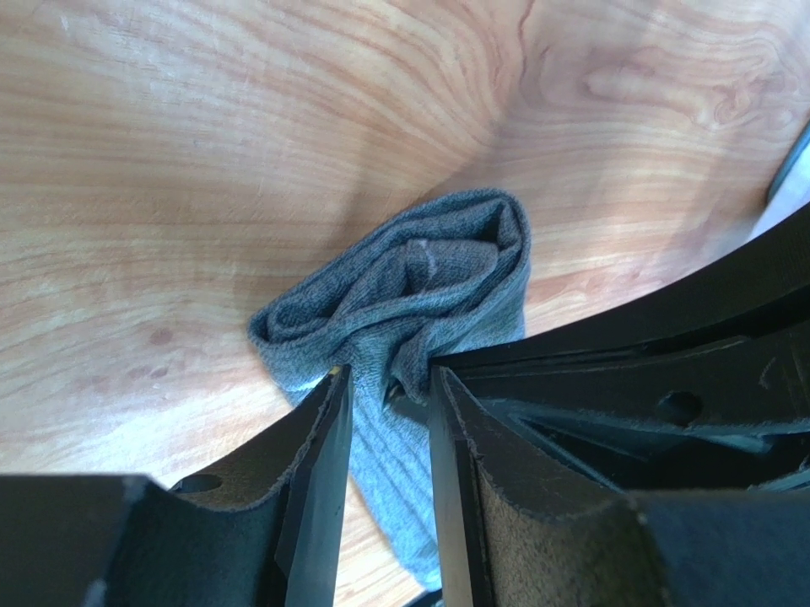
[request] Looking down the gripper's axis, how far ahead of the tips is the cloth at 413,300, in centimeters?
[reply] 1.6 cm.
